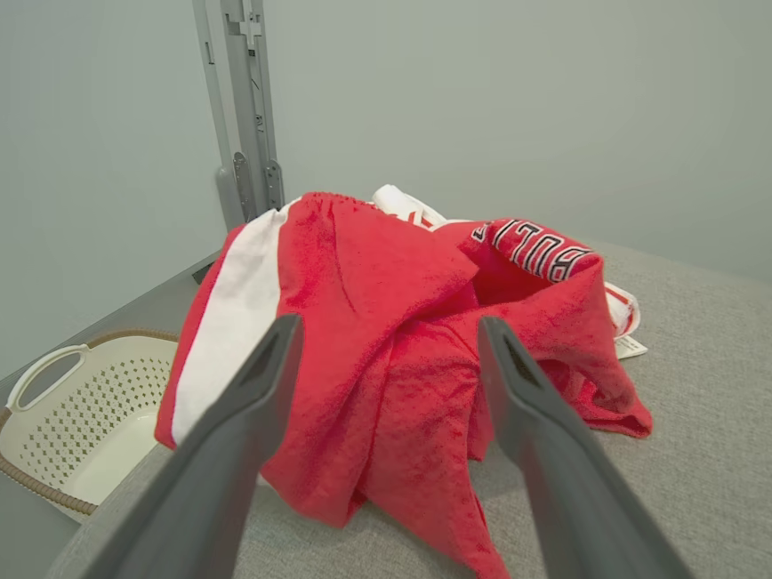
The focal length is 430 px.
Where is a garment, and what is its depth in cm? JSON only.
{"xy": [385, 357], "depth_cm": 15.7}
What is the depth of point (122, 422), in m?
0.644
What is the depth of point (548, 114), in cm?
64.5
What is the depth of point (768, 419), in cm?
24.2
